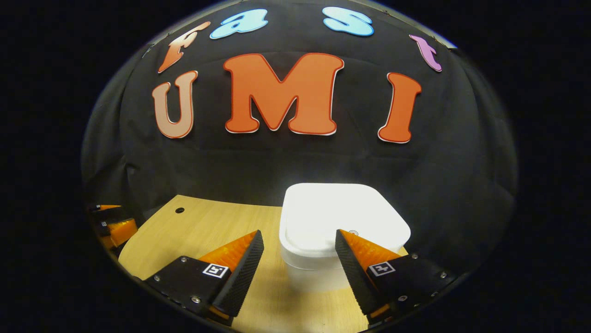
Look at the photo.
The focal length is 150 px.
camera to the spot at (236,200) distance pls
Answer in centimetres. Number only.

65.5

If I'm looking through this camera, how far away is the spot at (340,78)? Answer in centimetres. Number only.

34.1

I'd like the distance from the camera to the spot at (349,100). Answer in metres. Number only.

0.381

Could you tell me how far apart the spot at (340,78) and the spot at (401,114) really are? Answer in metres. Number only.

0.253

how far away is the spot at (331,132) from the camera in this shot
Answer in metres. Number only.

0.447

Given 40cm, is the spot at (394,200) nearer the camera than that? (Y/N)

N

